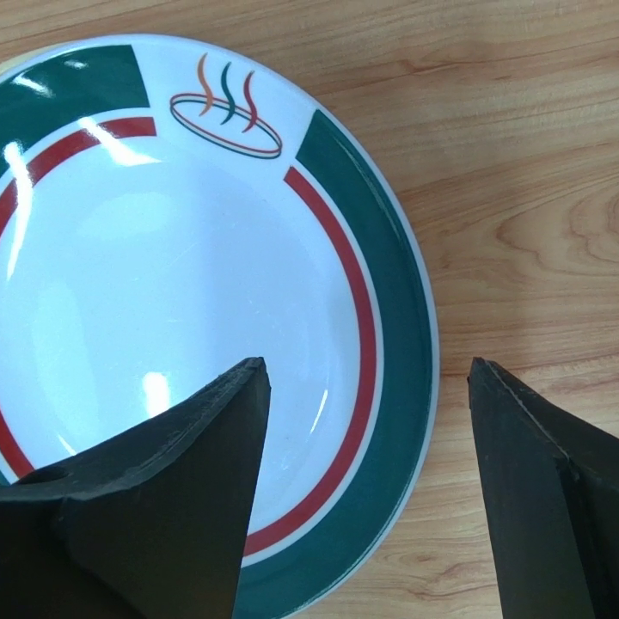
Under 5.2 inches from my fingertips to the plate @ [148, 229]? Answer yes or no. yes
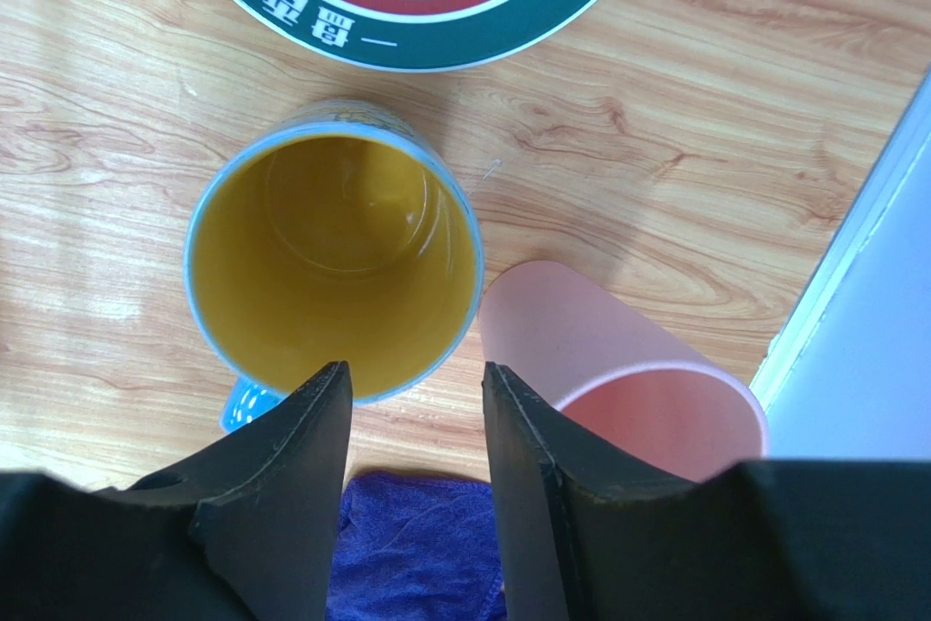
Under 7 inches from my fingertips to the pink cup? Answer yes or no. yes
